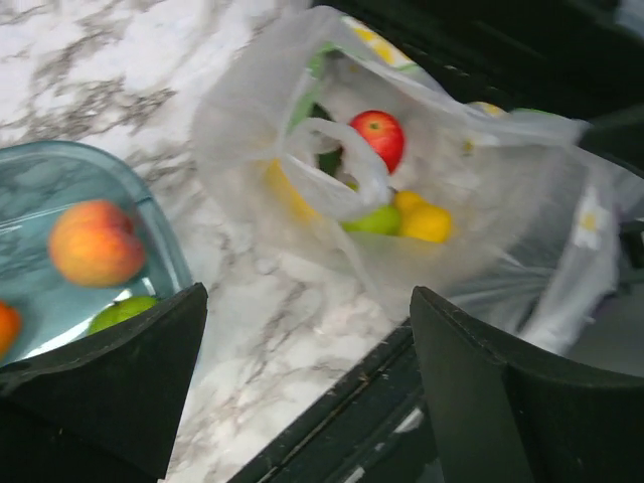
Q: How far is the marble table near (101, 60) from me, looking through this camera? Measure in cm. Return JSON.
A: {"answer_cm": 42.5}
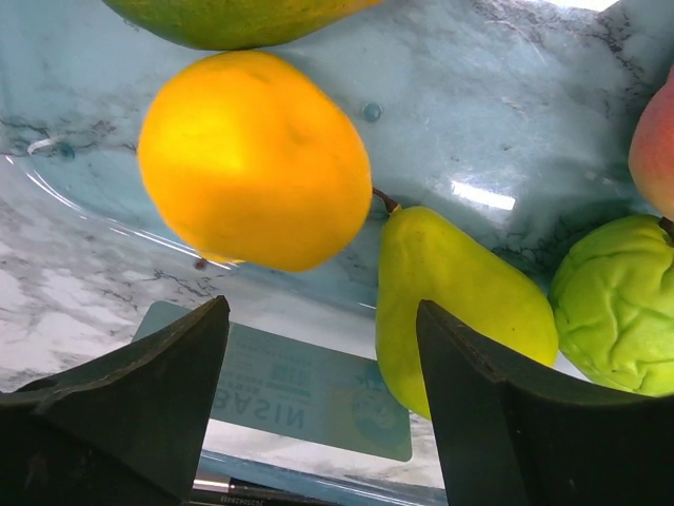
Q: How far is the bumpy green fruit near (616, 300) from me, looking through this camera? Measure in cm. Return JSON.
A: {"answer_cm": 14.5}
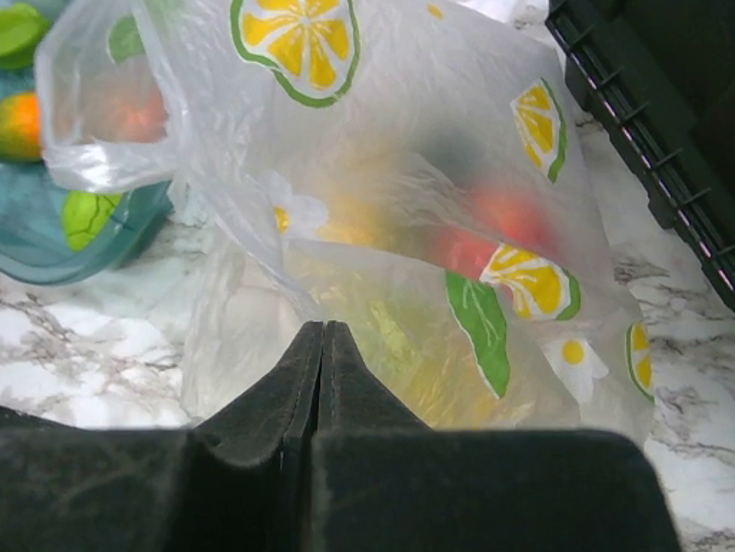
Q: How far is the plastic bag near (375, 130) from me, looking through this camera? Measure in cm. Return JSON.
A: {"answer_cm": 22.9}
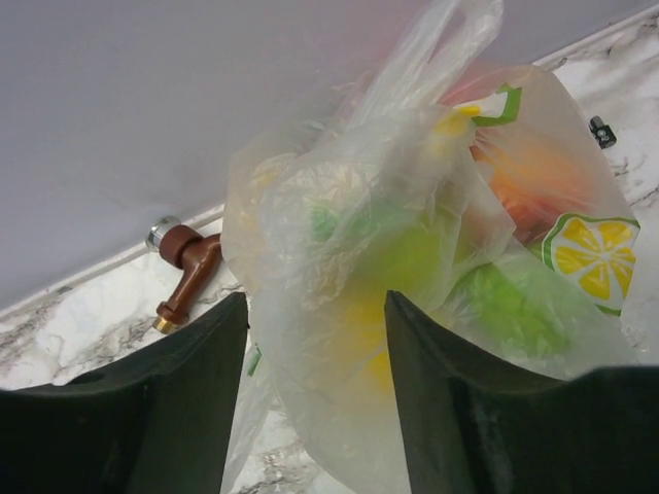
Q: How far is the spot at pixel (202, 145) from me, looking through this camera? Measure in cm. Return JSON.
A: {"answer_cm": 31.6}
